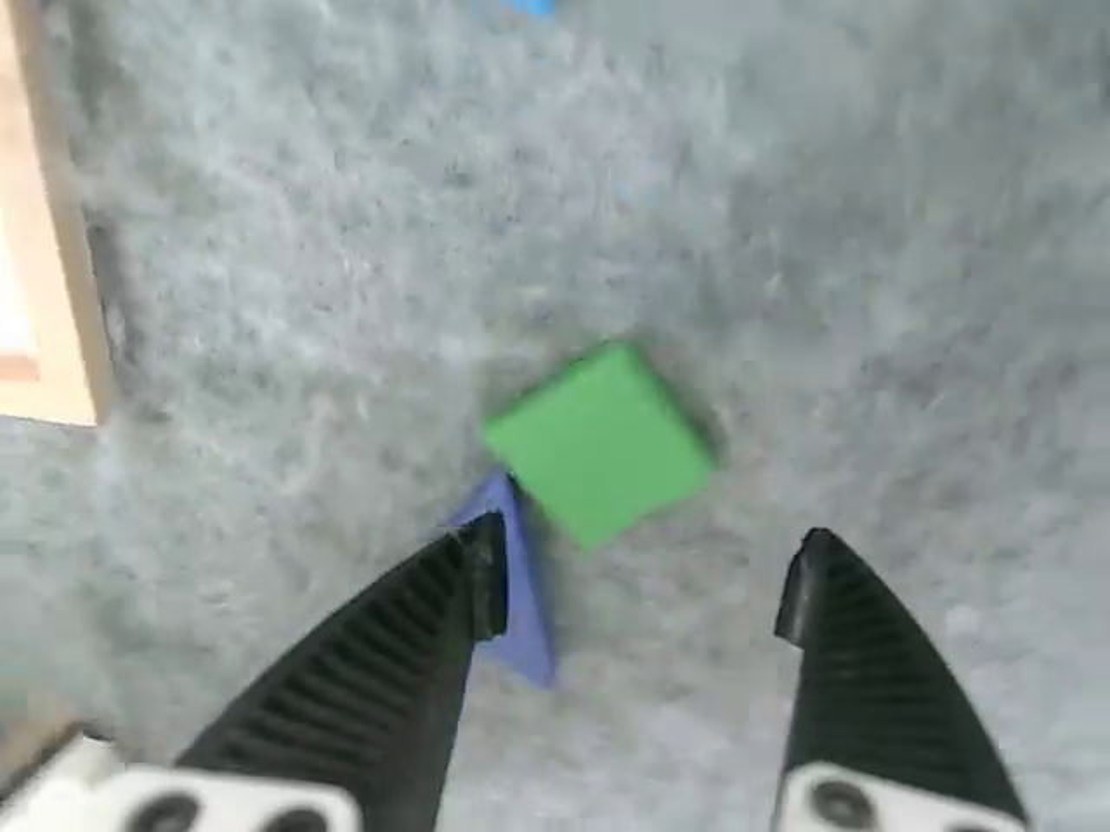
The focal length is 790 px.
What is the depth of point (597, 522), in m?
0.172
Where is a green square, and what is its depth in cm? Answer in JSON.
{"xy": [602, 449], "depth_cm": 16.3}
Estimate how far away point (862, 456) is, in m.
0.165
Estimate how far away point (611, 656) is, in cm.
19.9
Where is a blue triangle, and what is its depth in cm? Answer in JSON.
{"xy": [522, 649], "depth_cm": 19.1}
